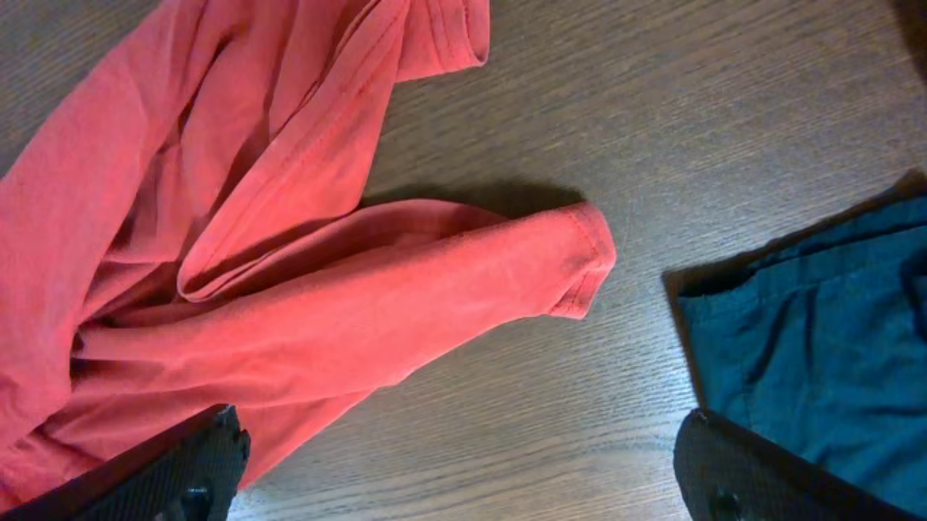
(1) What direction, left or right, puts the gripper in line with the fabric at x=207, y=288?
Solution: left
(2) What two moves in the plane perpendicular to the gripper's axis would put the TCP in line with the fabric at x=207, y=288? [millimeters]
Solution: 122 left, then 35 down
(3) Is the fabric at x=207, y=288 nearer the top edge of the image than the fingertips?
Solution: yes
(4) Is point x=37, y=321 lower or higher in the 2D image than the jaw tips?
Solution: higher
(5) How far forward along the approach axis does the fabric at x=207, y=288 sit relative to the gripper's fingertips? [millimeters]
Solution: 126
